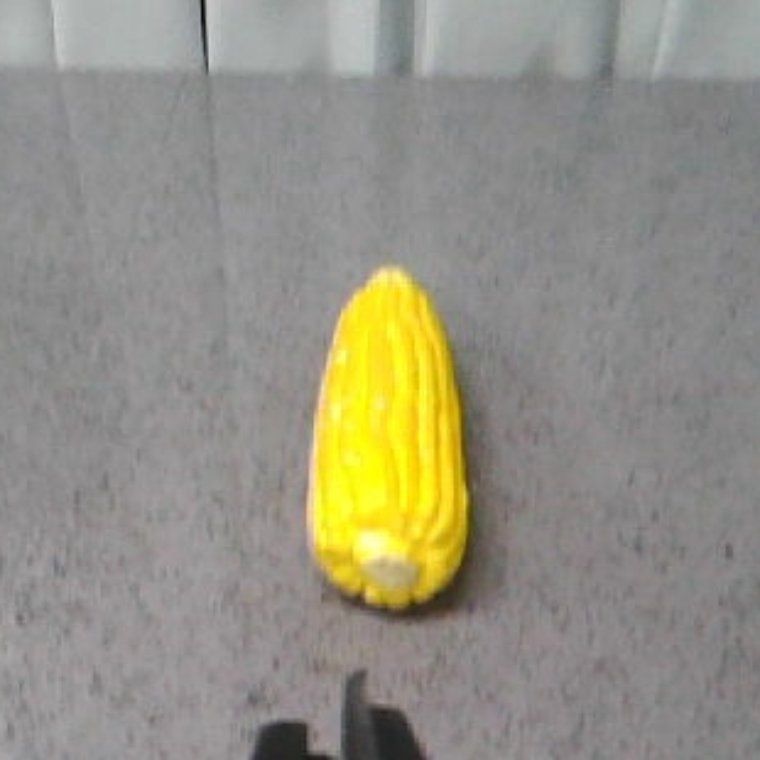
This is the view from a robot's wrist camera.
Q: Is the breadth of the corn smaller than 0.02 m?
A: Nope.
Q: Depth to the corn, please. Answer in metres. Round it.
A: 0.36
